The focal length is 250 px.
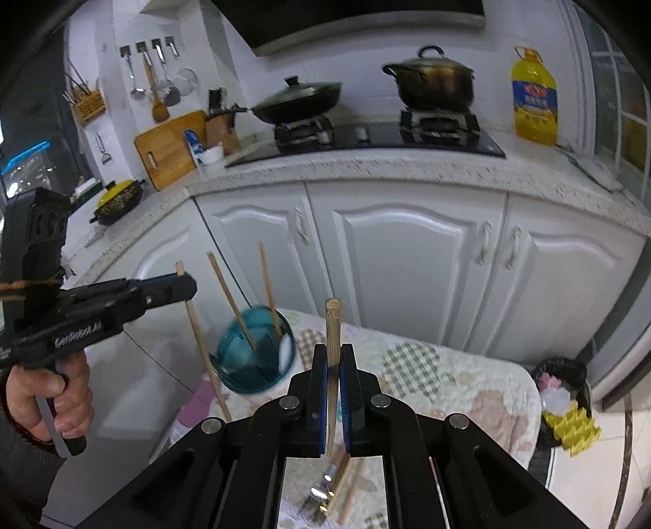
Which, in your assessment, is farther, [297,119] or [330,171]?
[297,119]

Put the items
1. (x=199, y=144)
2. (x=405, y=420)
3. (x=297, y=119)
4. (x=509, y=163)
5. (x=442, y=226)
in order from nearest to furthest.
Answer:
(x=405, y=420), (x=509, y=163), (x=442, y=226), (x=297, y=119), (x=199, y=144)

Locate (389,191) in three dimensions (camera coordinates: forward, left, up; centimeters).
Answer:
(48.0, -12.7, 20.1)

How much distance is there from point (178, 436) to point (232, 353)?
0.749 ft

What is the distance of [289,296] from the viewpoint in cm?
91.5

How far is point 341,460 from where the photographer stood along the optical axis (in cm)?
29.6

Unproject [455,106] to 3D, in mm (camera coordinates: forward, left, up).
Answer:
(451, -327, 466)

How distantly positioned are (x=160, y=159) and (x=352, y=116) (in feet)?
2.71

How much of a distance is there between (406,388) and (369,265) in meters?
0.36

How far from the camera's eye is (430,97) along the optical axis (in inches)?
17.80

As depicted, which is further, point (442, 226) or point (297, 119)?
point (297, 119)

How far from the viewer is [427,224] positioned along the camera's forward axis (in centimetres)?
49.8

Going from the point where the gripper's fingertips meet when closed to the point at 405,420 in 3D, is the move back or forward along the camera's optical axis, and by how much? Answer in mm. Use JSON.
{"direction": "back", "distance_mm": 61}

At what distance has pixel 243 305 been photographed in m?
1.08

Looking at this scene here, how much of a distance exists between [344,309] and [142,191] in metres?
0.99

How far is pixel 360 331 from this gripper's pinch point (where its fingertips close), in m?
0.34

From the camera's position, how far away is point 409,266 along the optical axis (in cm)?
59.8

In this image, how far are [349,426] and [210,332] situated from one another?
0.98 meters

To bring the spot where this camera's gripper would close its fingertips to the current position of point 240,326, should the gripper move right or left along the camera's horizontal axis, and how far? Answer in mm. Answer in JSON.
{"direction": "left", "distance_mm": 131}

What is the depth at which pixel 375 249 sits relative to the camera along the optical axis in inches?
23.83

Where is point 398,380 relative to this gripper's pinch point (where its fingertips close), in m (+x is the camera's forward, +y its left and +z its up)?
(0.245, -0.113, -0.111)

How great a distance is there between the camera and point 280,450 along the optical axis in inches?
2.41

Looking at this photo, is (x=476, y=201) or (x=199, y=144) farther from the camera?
(x=199, y=144)

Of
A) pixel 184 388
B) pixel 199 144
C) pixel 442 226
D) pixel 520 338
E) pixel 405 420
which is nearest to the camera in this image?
pixel 405 420

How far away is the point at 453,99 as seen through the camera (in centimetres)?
43.6

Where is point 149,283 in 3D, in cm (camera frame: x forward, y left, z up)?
(14.0, 12.2, 0.4)

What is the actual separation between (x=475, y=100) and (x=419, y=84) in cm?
38.7
